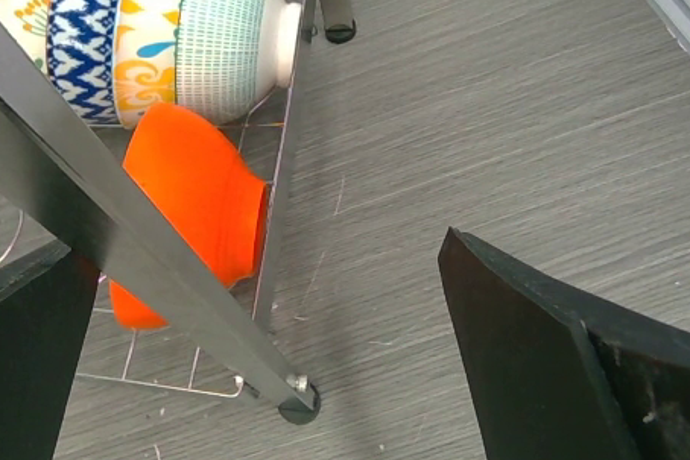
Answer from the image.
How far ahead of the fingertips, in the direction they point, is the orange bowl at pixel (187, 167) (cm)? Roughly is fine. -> 9 centimeters
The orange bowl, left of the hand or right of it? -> left
